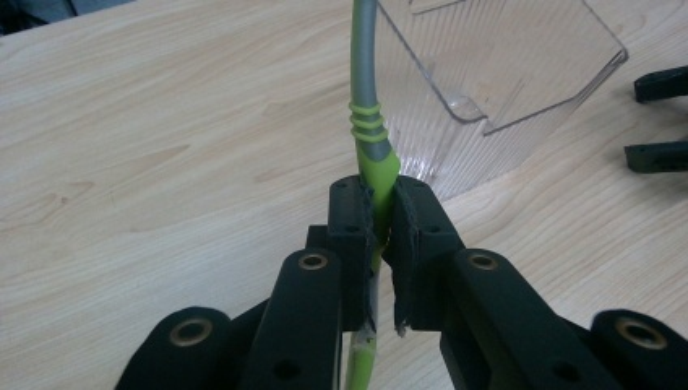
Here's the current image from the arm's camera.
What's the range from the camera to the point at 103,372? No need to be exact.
20 cm
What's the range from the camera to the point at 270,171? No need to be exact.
27 cm
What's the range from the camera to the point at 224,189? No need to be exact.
26 cm
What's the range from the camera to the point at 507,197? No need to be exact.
26 cm
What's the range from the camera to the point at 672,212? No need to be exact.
26 cm
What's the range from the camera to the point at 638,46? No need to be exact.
34 cm
